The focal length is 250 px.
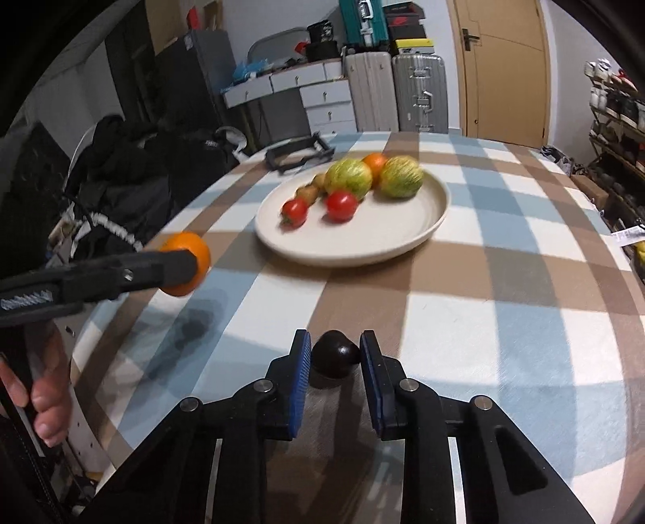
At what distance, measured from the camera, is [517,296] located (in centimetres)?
15.1

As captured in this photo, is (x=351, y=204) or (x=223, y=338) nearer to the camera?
(x=223, y=338)

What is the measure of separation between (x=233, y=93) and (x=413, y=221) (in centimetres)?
198.3

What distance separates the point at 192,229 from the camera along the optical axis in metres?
0.316

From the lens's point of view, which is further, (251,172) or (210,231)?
(251,172)

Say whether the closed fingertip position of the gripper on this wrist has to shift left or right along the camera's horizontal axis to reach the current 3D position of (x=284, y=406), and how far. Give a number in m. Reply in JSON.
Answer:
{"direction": "left", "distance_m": 0.018}

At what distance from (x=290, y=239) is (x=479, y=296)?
0.584 ft

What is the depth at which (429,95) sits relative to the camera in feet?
3.914

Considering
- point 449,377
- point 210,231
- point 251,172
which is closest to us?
point 449,377

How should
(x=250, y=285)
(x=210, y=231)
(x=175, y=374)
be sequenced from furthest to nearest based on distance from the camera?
1. (x=210, y=231)
2. (x=250, y=285)
3. (x=175, y=374)

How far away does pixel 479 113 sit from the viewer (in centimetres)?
152.9

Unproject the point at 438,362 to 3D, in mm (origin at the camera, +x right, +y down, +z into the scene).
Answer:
(63, 50, 135)

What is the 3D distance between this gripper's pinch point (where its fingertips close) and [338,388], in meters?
0.028

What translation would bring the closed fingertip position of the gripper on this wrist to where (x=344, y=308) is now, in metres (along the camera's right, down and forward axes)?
(0.006, -0.016, 0.047)

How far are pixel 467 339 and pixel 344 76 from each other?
5.981 ft

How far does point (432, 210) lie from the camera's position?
0.227 m

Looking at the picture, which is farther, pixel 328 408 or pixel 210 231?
pixel 210 231

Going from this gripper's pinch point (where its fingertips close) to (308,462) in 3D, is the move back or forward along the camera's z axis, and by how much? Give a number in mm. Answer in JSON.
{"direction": "back", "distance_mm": 23}

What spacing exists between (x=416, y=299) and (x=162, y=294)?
25.7 centimetres

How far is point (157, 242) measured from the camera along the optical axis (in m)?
0.321

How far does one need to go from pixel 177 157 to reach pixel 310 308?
0.755 metres

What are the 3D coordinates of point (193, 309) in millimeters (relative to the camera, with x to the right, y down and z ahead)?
(-131, 28, 203)

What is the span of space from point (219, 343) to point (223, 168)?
78.2cm

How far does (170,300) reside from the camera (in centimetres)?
21.7

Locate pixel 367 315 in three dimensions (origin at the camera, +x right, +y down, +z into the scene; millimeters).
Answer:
(23, 25, 169)

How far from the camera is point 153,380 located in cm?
15.3

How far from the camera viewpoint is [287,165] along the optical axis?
0.369 meters
